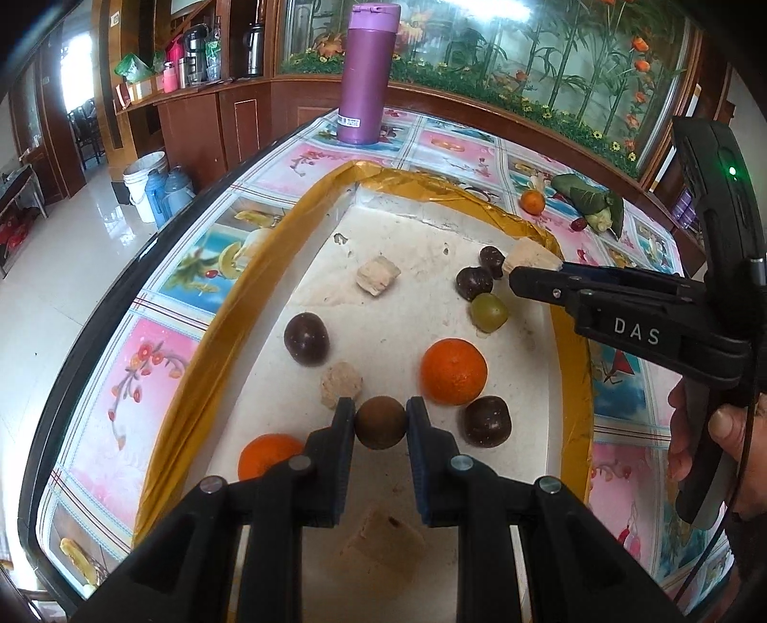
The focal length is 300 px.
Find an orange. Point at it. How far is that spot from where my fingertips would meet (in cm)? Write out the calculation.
Where the fingertips would meet: at (378, 407), depth ~ 13.1 cm
Orange: at (454, 371), depth ~ 13.9 cm
Ahead = object depth - fingertip depth = 13.9 - 13.1 = 0.8 cm
Right of the fingertips ~ 3.7 cm
Down from the fingertips ~ -1.5 cm
Total distance = sqrt(ahead**2 + right**2 + down**2) = sqrt(0.8**2 + 3.7**2 + (-1.5)**2) = 4.1 cm
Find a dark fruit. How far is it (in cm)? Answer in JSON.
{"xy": [485, 420], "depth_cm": 13.3}
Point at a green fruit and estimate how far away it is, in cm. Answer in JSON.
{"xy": [488, 310], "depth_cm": 17.8}
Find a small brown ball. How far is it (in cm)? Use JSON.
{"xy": [379, 420], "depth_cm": 10.8}
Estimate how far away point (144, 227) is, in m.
1.270
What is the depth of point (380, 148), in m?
0.350
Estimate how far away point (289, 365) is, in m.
0.156
